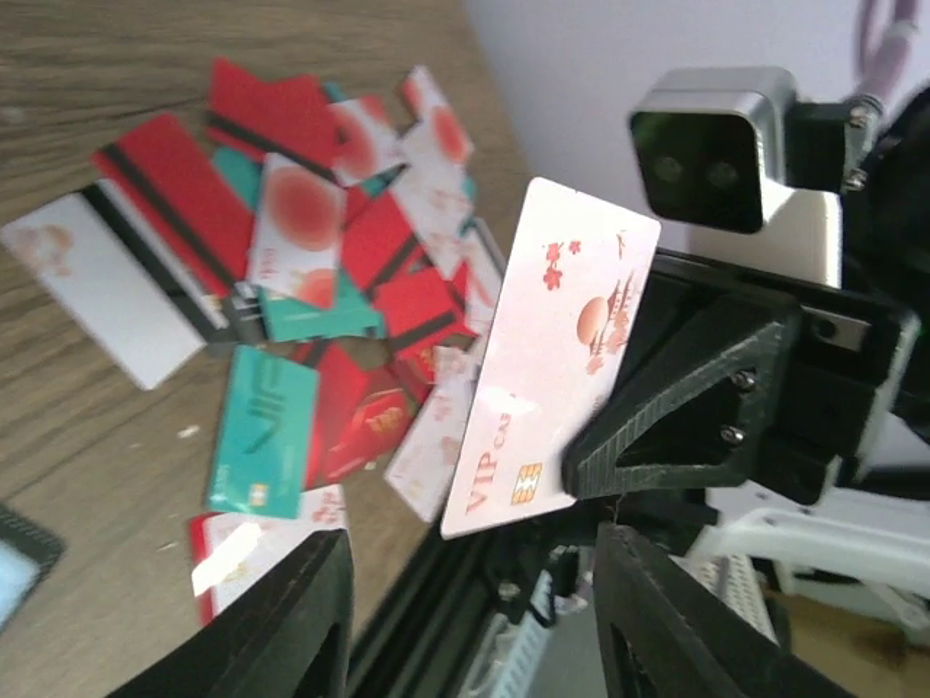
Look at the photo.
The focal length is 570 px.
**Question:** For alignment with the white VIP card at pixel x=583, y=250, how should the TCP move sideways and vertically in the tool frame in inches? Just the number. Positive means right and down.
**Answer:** (+1.0, -1.4)

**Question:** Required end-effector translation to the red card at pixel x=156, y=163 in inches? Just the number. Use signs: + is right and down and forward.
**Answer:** (-6.2, -1.6, +8.8)

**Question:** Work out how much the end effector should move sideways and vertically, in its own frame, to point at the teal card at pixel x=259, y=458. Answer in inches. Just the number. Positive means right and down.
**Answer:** (-4.4, +4.1)

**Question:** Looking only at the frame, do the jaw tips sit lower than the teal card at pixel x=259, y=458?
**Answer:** Yes.

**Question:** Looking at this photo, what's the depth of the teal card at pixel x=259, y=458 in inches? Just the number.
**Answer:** 11.8

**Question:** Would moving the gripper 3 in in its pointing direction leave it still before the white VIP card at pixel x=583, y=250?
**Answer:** No.

